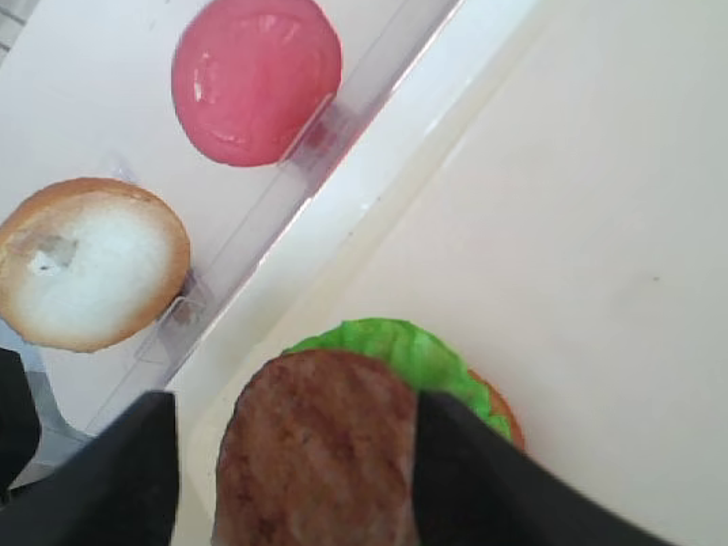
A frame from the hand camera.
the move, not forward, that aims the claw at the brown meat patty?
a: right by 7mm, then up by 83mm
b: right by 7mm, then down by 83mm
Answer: b
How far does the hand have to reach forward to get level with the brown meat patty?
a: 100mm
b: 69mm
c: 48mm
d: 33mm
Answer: b
